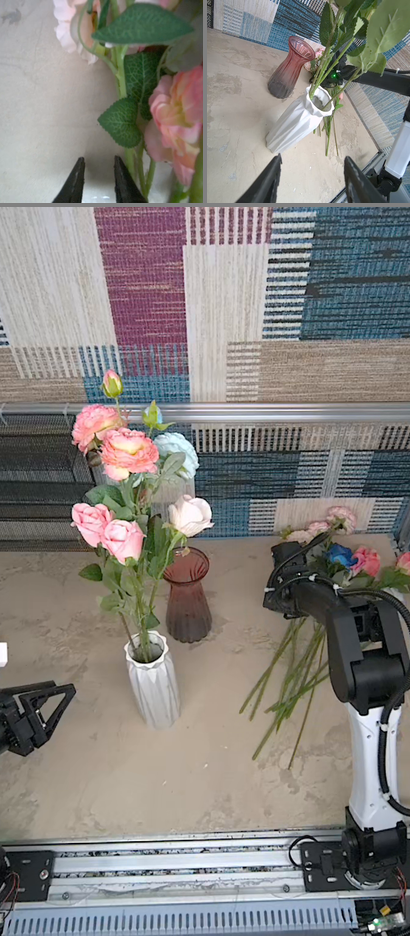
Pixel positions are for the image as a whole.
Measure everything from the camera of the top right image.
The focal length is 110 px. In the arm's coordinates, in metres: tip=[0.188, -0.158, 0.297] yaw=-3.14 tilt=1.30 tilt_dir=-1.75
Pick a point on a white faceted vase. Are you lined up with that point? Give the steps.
White faceted vase: pixel (297, 121)
Spot straight below the gripper: (243, 199)
Gap right in the picture ≈ 0.028 m
Gap up in the picture ≈ 0.104 m
Picture right, in the arm's axes = (cos(yaw), sin(yaw)) = (cos(-3.14), sin(-3.14)) = (-1.000, -0.002)
Picture up, in the arm's axes = (-sin(yaw), cos(yaw)) = (0.002, -1.000)
Move = gap right × picture right + gap up × picture up = 0.028 × (-1.000, -0.002) + 0.104 × (0.002, -1.000) = (-0.028, -0.104) m
Goal = tip + move = (0.188, -0.158) + (-0.028, -0.104) = (0.160, -0.262) m
Distance to move = √((-0.028)² + (-0.104)²) = 0.108 m
Lined up (within 0.02 m)? 0.108 ≥ 0.02, so no
